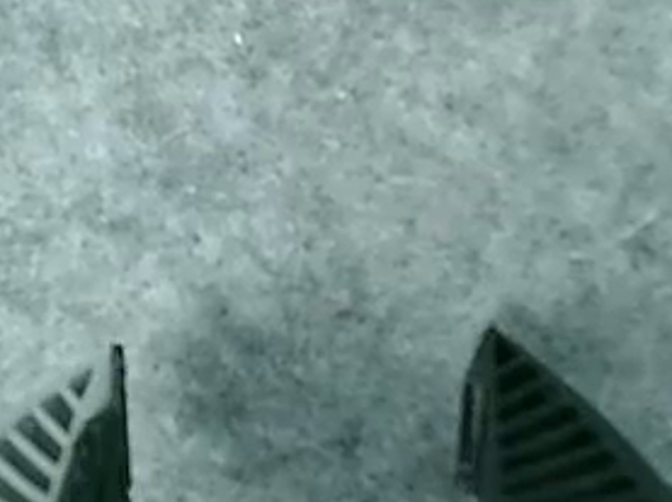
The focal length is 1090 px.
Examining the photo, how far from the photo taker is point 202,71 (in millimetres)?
120

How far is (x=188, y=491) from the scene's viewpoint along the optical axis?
0.127 meters

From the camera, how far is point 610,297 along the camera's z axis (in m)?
0.122

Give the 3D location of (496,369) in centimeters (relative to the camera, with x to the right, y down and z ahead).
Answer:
(1.6, 1.2, 11.4)

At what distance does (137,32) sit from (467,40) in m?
0.036

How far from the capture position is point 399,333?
123mm

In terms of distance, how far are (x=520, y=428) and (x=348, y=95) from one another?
0.040 m

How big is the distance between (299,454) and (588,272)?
38 mm

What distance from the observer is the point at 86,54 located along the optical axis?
12.0cm

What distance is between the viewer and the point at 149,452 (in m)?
0.126

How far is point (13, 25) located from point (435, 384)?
0.062 metres

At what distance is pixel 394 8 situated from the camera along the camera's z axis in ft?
0.389

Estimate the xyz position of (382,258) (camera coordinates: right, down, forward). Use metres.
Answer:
(0.005, 0.001, 0.122)

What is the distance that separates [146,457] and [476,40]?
0.060 m

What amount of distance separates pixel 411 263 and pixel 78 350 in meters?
0.039

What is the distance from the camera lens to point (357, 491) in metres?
0.126

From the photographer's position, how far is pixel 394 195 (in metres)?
0.121

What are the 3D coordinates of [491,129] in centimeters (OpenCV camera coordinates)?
(1.7, -1.3, 12.0)
